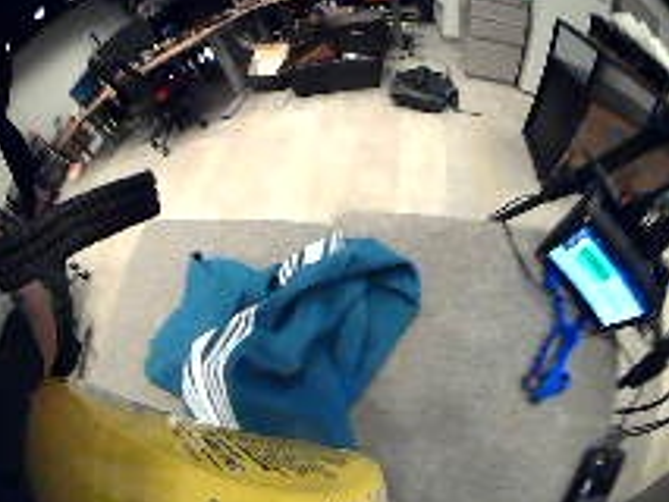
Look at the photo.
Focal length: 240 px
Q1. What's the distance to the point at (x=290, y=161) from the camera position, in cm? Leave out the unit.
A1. 121.8

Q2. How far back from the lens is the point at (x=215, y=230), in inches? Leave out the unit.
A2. 13.0

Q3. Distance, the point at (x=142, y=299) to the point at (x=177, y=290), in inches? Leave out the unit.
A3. 3.2

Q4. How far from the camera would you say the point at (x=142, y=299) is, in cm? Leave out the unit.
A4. 30.1

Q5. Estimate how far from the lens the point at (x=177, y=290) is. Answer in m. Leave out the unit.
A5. 0.295

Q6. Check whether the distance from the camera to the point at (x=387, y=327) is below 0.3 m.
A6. yes

